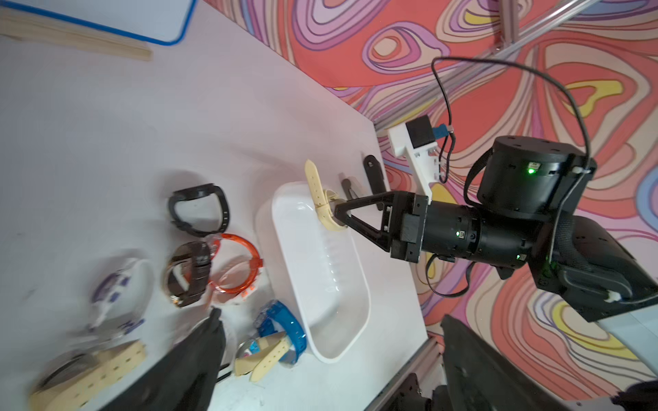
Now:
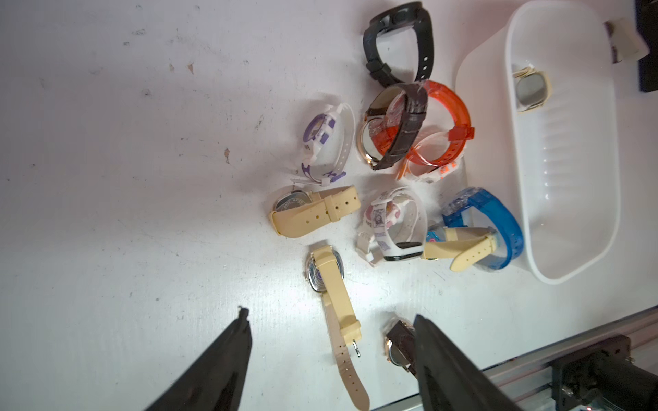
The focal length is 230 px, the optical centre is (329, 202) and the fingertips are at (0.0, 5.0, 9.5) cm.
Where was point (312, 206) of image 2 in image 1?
[84, 376]
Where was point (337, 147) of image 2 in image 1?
[139, 295]
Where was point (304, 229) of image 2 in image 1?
[74, 404]
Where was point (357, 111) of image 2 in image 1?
[162, 259]
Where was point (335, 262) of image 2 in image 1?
out of view
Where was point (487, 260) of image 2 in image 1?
[288, 357]
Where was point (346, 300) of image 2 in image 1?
out of view
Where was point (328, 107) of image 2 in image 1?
[129, 261]
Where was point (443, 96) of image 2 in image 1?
[237, 240]
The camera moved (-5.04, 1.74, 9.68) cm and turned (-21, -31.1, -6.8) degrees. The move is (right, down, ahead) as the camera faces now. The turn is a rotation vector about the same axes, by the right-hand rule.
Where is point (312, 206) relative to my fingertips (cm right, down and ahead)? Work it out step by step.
Same point in image 1: (84, 376)
Lens distortion: small
Without the rotation = (84, 376) rotated by (21, 31.1, 6.8) degrees = (272, 227)
Disparity in x = 272 - 312 = -40 px
Pixels from centre = 272 - 329 = -57 px
Depth = (focal length × move right - pixels from centre × move ahead) / disparity = (230 × (-5.04) - (-57) × 9.68) / (-40) = (-1159.2 - (-551.76)) / (-40) = -607.44 / (-40) = 15.2 cm
Right of the camera = (x - centre x) × depth / focal length = (312 - 329) × 15.2 / 230 = -1.1 cm
Down from the camera = (y - centre y) × depth / focal length = (206 - 202) × 15.2 / 230 = 0.3 cm
Offset = (right, down, depth) - fingertips = (-1.1, 0.3, 15.2) - (0.0, 5.0, 9.5) = (-1.1, -4.7, 5.7) cm
Between the fingers? no
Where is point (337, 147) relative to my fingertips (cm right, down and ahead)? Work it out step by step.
Same point in image 1: (139, 295)
Lens distortion: small
Without the rotation = (139, 295) rotated by (21, 31.1, 6.8) degrees = (297, 184)
Disparity in x = 297 - 337 = -40 px
Pixels from centre = 297 - 329 = -32 px
Depth = (focal length × move right - pixels from centre × move ahead) / disparity = (230 × (-5.04) - (-32) × 9.68) / (-40) = (-1159.2 - (-309.76)) / (-40) = -849.44 / (-40) = 21.2 cm
Right of the camera ≈ 0.7 cm
Down from the camera ≈ -4.7 cm
Offset = (right, down, depth) - fingertips = (0.7, -4.7, 21.2) - (0.0, 5.0, 9.5) = (0.7, -9.7, 11.7) cm
Between the fingers? no
